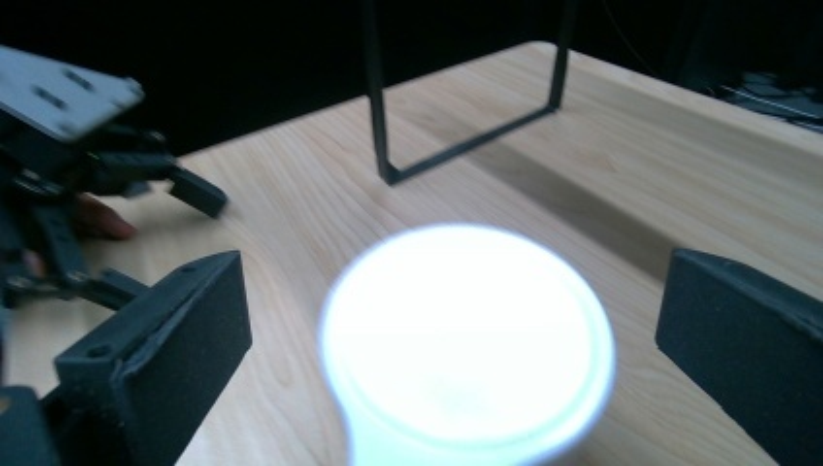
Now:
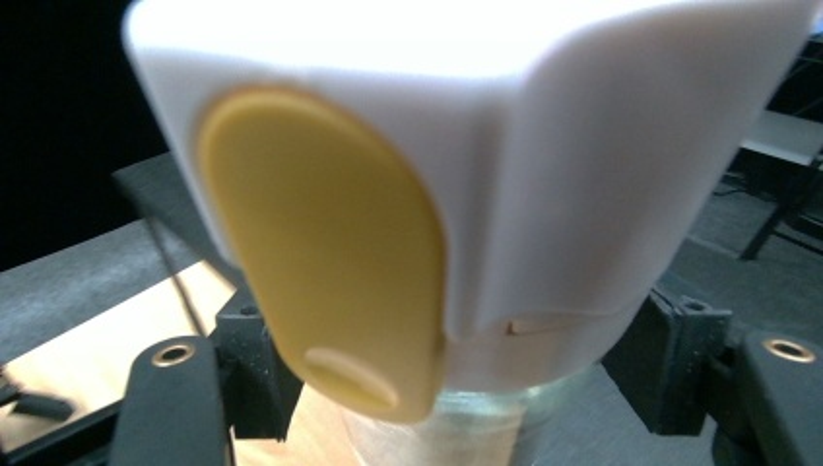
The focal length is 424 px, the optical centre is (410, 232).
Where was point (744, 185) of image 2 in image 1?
out of view
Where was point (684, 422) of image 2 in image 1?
out of view
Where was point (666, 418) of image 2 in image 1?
out of view
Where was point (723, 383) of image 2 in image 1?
on the gripper
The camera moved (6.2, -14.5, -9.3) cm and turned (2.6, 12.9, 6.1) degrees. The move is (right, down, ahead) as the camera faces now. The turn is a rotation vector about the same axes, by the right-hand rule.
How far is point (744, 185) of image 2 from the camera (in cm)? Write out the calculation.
Same point in image 1: out of view, so can't triangulate
Estimated depth ~ 183.1 cm
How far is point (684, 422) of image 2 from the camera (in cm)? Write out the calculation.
Same point in image 1: out of view, so can't triangulate
Estimated depth ~ 7.5 cm
